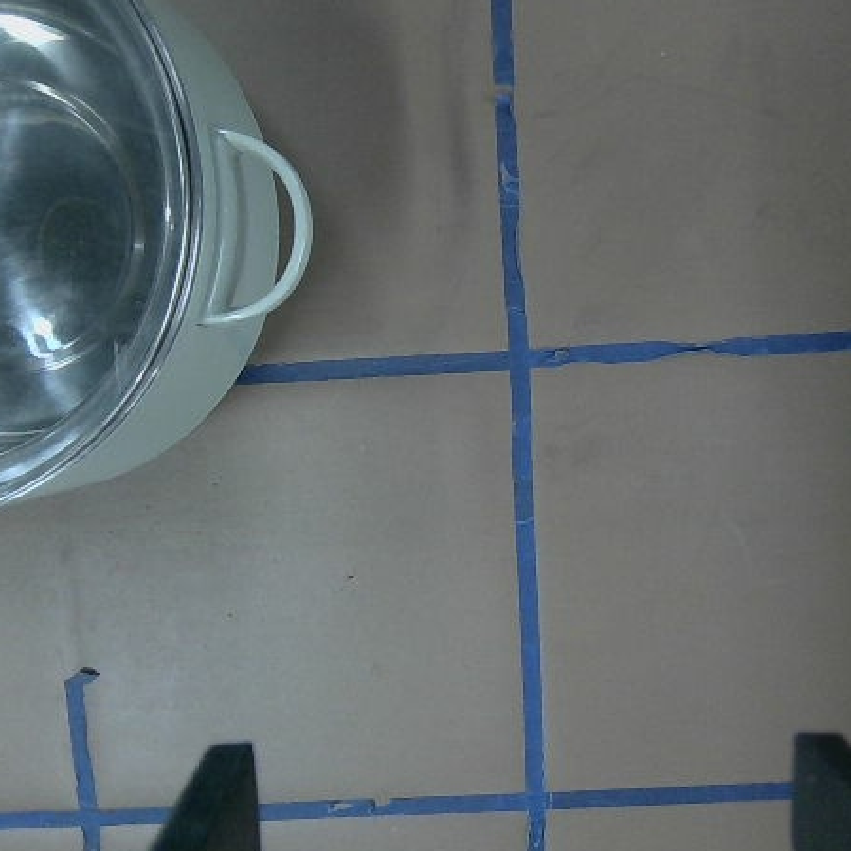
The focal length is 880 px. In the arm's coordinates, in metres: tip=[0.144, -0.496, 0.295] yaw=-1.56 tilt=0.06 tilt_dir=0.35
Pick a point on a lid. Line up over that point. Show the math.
Lid: pixel (18, 165)
Where the gripper would land: (490, 521)
Offset right in the image ≈ -0.211 m
Offset up in the image ≈ 0.173 m
Image right, in the arm's axes = (cos(yaw), sin(yaw)) = (cos(-1.56), sin(-1.56)) = (0.011, -1.000)
Image up, in the arm's axes = (-sin(yaw), cos(yaw)) = (1.000, 0.011)
Move = offset right × image right + offset up × image up = -0.211 × (0.011, -1.000) + 0.173 × (1.000, 0.011) = (0.171, 0.213) m
Target = tip + move = (0.144, -0.496) + (0.171, 0.213) = (0.315, -0.283) m
Length of the move = √(0.171² + 0.213²) = 0.273 m
Already lined up (within 0.02 m)? 0.273 ≥ 0.02, so no
